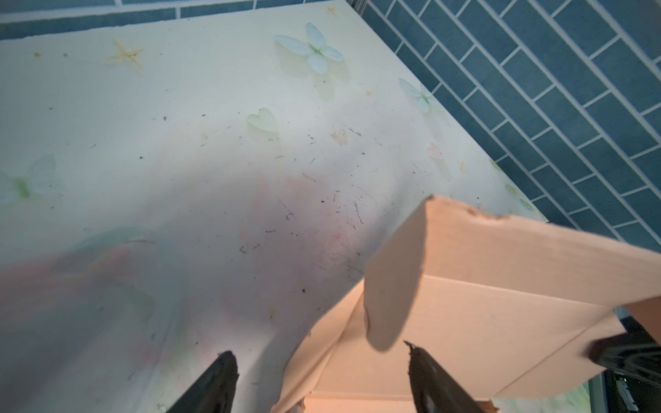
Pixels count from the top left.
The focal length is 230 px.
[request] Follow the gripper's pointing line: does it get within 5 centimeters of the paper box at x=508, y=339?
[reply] no
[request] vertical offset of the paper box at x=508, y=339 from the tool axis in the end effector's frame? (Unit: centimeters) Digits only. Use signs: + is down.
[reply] 3
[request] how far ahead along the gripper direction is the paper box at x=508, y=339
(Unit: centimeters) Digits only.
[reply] 3
